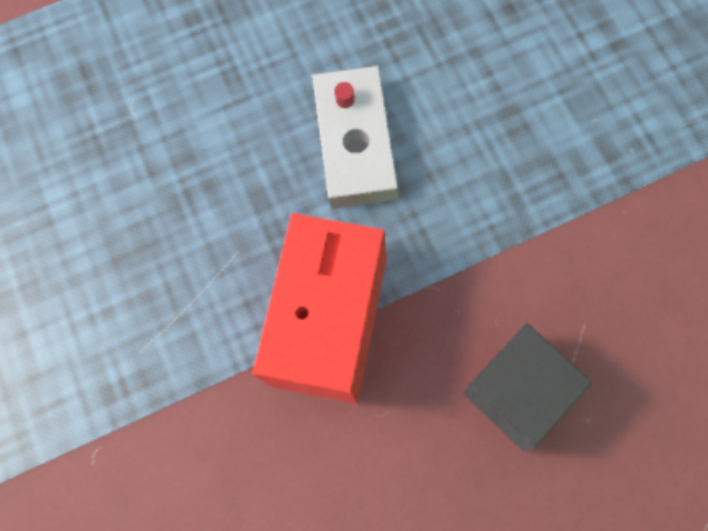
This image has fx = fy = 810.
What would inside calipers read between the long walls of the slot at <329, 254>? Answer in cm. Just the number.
0.6
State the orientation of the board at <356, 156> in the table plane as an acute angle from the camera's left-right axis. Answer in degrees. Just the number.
82
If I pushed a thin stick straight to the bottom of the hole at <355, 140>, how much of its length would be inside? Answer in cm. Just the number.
1.4
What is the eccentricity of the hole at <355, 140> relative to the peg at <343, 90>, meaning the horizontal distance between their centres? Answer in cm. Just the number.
2.1
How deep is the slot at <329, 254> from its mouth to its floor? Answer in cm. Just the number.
0.4
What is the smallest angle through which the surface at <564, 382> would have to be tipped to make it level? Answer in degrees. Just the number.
0
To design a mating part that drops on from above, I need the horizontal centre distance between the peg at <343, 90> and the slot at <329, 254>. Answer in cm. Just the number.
8.1
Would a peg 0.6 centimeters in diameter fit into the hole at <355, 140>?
yep
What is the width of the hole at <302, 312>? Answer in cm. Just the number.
0.5
